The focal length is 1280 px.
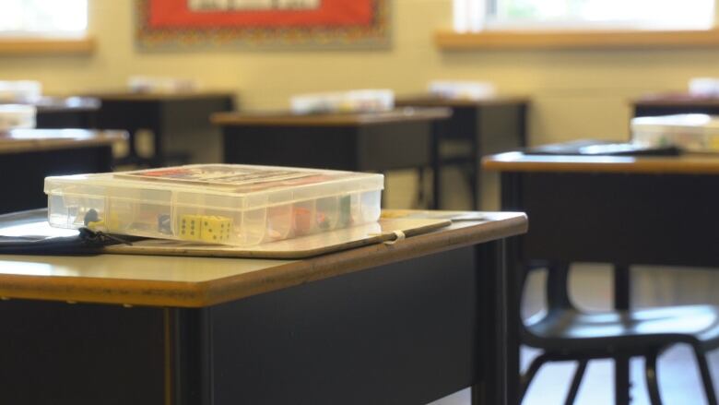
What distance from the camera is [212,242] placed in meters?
1.26

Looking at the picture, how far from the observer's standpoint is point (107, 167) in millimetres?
3287

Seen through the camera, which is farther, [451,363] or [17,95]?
[17,95]

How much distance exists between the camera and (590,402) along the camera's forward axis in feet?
10.6

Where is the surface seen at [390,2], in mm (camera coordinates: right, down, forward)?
(151, -978, 6273)

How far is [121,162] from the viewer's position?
6.00 m

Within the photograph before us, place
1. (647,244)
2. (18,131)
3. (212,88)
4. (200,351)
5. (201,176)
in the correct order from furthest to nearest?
(212,88) > (18,131) > (647,244) > (201,176) > (200,351)

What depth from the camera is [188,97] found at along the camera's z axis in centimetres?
613

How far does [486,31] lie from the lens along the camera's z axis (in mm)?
6039

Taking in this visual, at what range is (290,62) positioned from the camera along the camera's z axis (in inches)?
259

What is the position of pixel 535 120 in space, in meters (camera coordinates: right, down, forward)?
(0.81, -0.38, 5.94)

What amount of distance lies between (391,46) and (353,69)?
237 mm

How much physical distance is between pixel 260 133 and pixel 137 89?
1755 millimetres

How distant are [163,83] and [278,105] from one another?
67 centimetres

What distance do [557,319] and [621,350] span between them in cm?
20

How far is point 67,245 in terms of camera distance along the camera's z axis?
4.16 ft

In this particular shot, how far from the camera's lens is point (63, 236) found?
4.25 feet

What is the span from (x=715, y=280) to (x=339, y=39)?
2.28m

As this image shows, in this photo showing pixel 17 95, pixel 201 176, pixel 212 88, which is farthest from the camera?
pixel 212 88

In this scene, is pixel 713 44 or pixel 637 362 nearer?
pixel 637 362

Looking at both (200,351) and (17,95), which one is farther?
(17,95)

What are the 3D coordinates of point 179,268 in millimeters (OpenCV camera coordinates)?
(-164, 59, 1166)

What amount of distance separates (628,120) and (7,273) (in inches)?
190
